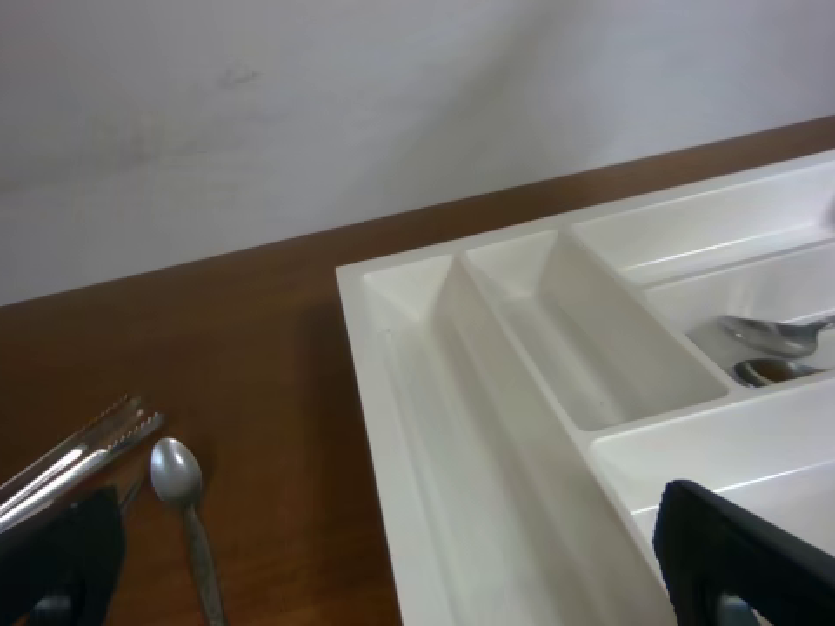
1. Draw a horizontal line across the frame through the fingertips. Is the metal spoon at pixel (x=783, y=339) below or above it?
above
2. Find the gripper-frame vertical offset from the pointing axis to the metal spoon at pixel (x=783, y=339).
down: 0.094 metres
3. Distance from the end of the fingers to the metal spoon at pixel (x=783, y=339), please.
0.349 metres
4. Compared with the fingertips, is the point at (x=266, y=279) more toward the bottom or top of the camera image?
top
